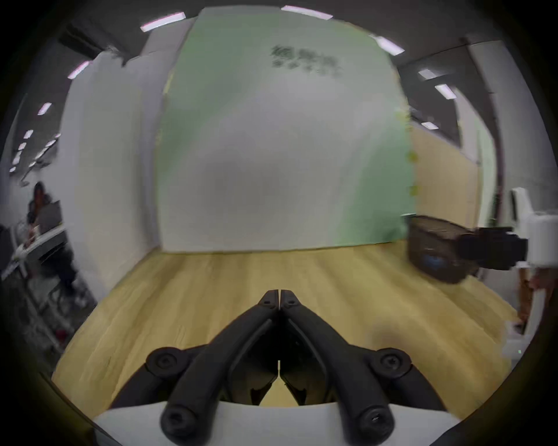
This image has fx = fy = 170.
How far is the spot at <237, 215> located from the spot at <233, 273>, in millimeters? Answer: They're about 218 mm apart.
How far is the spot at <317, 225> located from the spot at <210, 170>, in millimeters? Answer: They're about 406 mm apart.
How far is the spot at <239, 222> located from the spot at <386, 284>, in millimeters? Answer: They're about 466 mm apart.
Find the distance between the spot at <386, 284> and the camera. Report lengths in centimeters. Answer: I'd estimate 32.3 cm.
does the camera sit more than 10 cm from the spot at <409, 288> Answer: yes
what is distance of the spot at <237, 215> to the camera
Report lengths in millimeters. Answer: Estimated at 527 mm.
